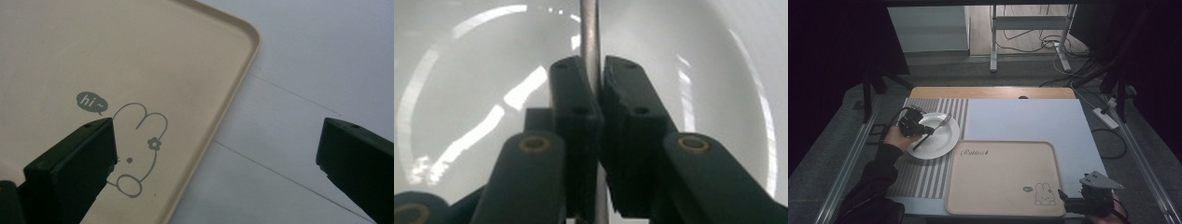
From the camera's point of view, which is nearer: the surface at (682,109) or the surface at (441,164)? surface at (441,164)
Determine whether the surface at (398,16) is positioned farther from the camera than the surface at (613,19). no
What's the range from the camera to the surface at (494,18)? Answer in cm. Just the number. 14.6
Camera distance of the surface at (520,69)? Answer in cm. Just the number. 14.6
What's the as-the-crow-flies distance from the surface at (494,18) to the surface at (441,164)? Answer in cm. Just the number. 6.0
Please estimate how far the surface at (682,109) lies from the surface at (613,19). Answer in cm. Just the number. 4.7
